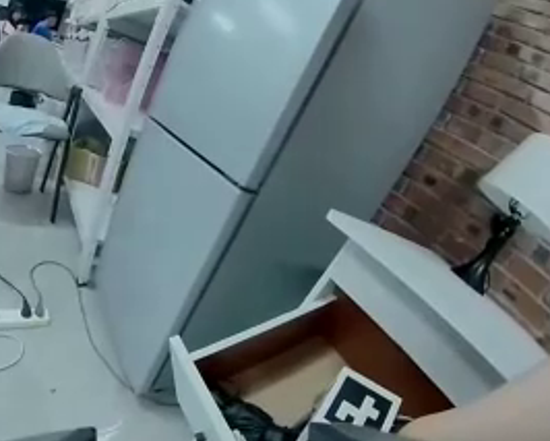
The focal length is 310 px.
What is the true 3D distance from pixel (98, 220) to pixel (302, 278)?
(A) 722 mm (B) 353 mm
A
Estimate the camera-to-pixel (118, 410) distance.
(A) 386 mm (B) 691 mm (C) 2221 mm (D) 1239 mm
B
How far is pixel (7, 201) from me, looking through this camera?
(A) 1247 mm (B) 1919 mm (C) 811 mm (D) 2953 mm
A
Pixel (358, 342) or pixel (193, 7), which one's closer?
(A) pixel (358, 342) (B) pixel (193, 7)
A
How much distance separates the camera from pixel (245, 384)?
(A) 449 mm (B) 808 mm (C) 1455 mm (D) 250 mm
A
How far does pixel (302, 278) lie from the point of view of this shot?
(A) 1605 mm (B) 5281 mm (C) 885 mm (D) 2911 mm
C
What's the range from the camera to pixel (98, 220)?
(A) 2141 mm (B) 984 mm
B
